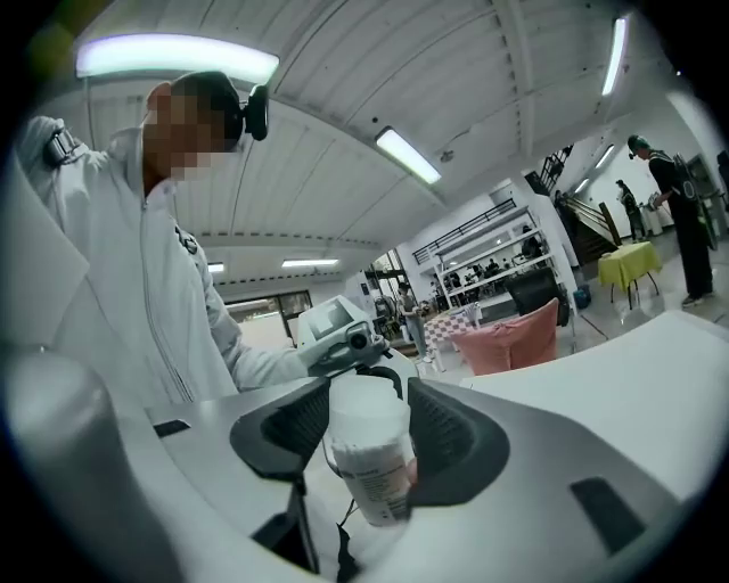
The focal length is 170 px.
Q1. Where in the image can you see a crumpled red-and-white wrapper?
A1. I can't spot any crumpled red-and-white wrapper.

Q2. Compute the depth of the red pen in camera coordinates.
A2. This image doesn't seem to have a red pen in it.

Q3. How far is the pink chair near (519,336) located from point (308,203)?
A3. distance from the pink chair near (519,336) to point (308,203) is roughly 2.81 m

